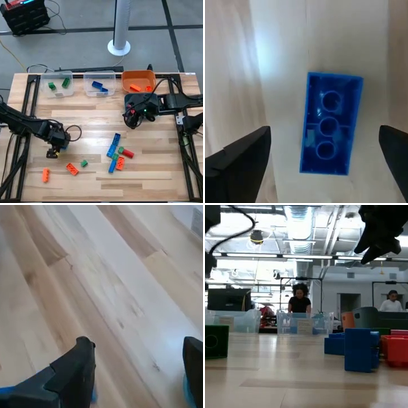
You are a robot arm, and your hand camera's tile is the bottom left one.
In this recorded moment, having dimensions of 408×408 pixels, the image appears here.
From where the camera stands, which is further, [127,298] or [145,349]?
[127,298]

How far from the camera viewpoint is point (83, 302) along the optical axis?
343 millimetres

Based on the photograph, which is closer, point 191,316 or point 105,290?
point 191,316

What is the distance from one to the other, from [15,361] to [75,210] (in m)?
0.28

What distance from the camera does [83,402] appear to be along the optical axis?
8.7cm

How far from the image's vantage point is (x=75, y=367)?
0.249ft

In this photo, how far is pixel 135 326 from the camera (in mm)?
310

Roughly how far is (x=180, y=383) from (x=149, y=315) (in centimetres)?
9.7

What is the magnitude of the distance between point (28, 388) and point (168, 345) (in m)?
0.25

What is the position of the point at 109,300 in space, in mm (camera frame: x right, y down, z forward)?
(12, -9, 334)

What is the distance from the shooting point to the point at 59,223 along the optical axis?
0.42m

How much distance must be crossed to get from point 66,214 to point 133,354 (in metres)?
0.29

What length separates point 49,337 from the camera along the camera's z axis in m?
0.33

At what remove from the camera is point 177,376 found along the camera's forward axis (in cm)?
27.2

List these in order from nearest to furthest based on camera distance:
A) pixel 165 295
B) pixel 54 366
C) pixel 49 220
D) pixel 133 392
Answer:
pixel 54 366 < pixel 133 392 < pixel 165 295 < pixel 49 220

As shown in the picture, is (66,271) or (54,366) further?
(66,271)

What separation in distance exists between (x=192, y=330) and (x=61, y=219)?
30.3cm

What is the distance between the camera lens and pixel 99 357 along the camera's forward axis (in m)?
0.30

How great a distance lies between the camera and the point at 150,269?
338mm

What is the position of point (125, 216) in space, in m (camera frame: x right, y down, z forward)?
(0.042, -0.156, 0.389)

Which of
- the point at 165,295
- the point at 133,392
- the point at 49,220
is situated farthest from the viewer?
the point at 49,220

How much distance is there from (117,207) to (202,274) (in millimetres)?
195

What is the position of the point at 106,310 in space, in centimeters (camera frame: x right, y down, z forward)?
(0.9, 0.6, 32.9)
